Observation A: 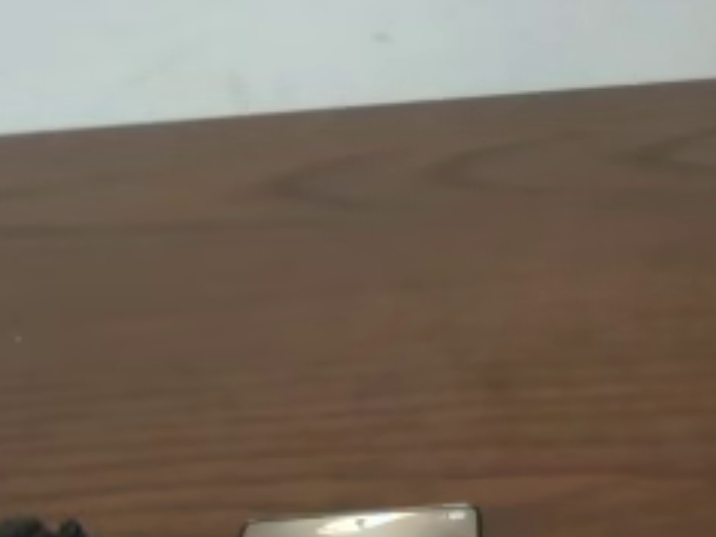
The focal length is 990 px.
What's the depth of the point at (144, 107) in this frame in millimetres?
618 mm

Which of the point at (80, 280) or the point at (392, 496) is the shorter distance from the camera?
The point at (392, 496)

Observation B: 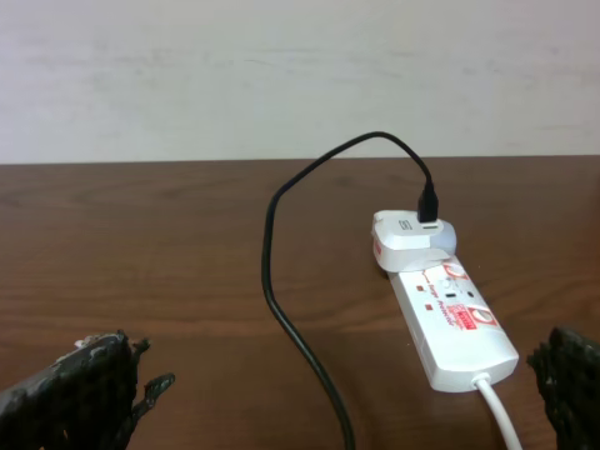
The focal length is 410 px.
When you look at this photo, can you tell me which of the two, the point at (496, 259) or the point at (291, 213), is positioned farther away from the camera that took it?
The point at (291, 213)

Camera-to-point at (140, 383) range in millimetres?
94 mm

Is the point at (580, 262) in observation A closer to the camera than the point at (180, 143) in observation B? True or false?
True

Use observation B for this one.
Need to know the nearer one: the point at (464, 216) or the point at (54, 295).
The point at (54, 295)

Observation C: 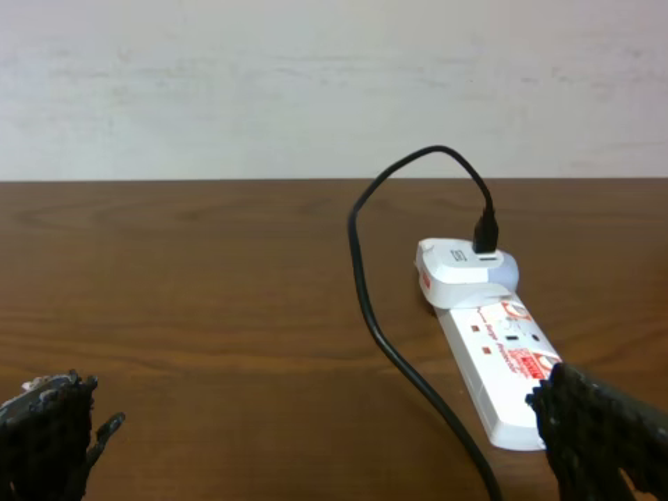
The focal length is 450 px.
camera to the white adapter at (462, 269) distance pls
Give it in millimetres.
343 mm

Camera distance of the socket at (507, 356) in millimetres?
309 mm

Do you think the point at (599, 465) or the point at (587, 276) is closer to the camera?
The point at (599, 465)

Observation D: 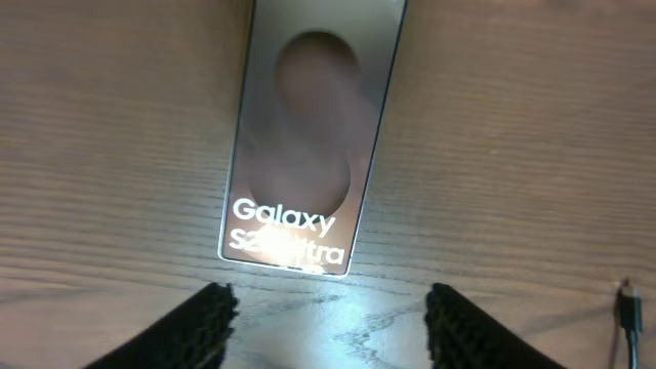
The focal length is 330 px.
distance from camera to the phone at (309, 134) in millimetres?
188 mm

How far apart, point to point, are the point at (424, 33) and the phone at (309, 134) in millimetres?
84 mm

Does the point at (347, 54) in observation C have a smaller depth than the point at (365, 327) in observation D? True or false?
False

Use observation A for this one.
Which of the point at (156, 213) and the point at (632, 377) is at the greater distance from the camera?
The point at (156, 213)

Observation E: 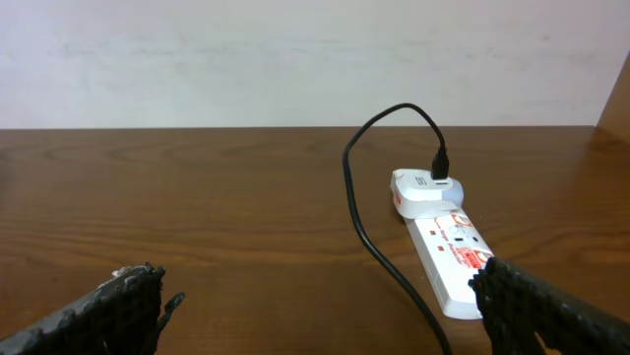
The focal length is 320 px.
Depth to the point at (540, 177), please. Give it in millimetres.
463 mm

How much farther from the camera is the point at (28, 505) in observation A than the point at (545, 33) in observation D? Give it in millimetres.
170 mm

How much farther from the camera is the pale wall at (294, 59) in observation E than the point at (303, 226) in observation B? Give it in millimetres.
98 mm

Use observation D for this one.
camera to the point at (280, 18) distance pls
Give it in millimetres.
174 mm

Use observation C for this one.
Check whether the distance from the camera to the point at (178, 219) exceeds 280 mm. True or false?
True

